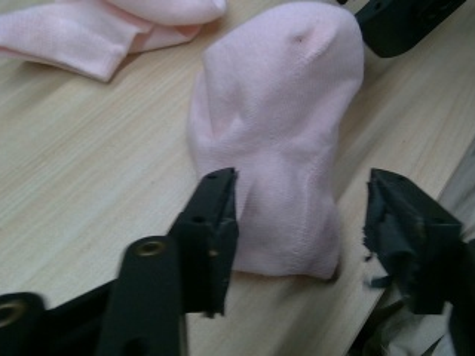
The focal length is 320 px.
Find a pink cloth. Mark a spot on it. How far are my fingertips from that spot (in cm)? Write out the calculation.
Where the fingertips would meet: pixel (302, 199), depth: about 11.4 cm
Pink cloth: pixel (279, 79), depth: about 10.5 cm
Ahead = object depth - fingertip depth = 10.5 - 11.4 = -0.9 cm
Right of the fingertips: about -0.8 cm
Down from the fingertips: about -4.0 cm
Distance = sqrt(ahead^2 + right^2 + down^2) = sqrt((-0.9)^2 + (-0.8)^2 + (-4.0)^2) = 4.2 cm
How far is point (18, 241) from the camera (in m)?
0.128
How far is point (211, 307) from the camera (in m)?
0.072
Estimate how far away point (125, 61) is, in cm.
17.4
